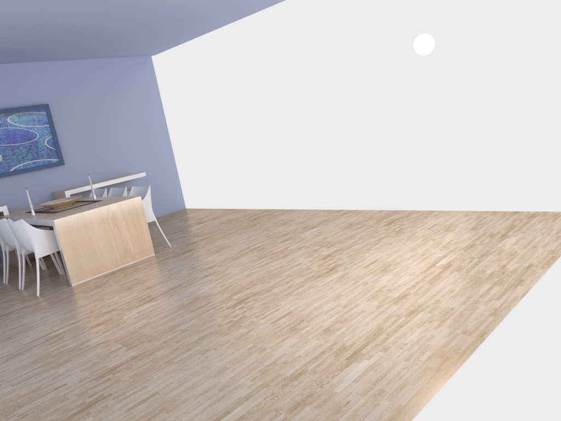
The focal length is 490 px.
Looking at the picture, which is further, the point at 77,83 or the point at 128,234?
the point at 77,83

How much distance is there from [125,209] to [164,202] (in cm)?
303

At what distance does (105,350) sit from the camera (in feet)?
10.9

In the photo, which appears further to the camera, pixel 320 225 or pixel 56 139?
pixel 56 139

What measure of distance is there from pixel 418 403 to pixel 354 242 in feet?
8.74

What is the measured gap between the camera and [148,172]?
8.27 metres

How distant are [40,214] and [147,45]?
3.15m

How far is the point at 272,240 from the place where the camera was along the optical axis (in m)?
5.40

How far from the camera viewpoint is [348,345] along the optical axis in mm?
2753

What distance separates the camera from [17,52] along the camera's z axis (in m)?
6.19

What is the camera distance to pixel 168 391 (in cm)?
263

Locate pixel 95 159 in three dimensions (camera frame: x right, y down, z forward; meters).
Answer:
(-2.90, -0.79, 7.62)

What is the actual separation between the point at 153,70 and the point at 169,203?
229cm

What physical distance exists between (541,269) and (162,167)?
257 inches

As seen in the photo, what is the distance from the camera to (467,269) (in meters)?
3.53

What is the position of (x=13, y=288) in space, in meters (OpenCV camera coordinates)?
(-2.99, 0.87, 5.45)

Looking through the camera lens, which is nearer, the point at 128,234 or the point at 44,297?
the point at 44,297

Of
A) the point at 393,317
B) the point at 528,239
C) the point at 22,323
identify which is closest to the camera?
the point at 393,317

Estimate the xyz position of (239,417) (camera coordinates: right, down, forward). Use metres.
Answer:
(-0.19, 0.97, 2.28)

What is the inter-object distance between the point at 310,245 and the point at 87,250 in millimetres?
2371

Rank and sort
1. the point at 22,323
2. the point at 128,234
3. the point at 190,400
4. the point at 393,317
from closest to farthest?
the point at 190,400
the point at 393,317
the point at 22,323
the point at 128,234

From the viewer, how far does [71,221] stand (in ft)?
16.6

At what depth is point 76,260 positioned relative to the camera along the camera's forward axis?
5097 millimetres
